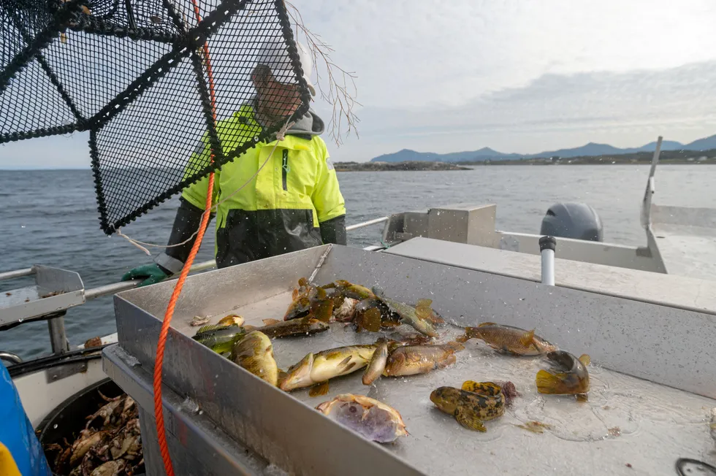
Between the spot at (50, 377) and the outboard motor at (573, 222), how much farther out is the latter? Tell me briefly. Roughly 6.2 ft.
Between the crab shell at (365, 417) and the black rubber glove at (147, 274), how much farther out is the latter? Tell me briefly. Roughly 2.7 ft.
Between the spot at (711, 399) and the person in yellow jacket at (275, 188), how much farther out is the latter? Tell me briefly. Roughly 2.7 ft.
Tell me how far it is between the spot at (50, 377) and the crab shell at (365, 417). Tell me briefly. approx 3.9 ft
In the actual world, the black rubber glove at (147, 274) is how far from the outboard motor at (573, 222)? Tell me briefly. About 9.6 ft, straight-line.
